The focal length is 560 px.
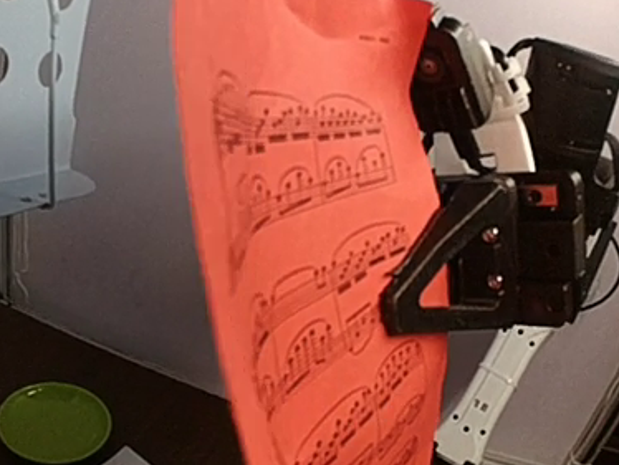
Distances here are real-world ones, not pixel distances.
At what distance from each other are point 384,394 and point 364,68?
115 mm

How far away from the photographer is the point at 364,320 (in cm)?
18.2

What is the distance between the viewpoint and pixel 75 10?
0.905 feet

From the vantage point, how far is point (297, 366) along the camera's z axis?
14.7cm

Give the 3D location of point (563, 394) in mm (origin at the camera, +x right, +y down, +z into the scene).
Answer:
(371, 235, 733)

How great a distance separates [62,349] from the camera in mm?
795

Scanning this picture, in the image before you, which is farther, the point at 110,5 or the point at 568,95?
the point at 110,5

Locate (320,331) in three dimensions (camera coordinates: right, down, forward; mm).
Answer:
(3, 29, 160)

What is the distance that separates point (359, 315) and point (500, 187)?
0.087 m

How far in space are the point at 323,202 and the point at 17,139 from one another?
0.184 metres

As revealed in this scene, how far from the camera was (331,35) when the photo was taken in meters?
0.181

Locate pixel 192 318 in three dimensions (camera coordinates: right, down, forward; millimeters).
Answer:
(-183, 134, 853)

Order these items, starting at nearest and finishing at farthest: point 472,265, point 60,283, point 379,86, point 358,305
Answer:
point 358,305, point 379,86, point 472,265, point 60,283

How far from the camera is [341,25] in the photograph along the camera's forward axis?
184mm

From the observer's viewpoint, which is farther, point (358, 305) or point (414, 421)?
point (414, 421)

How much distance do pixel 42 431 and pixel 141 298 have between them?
292 mm

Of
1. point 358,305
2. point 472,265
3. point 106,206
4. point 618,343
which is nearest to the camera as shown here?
point 358,305

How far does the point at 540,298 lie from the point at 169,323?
721 mm

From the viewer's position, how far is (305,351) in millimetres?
152

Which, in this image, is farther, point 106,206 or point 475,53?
point 106,206

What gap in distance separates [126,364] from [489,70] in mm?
737

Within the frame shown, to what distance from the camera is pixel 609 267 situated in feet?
2.181

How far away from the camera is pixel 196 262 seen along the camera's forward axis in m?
0.823
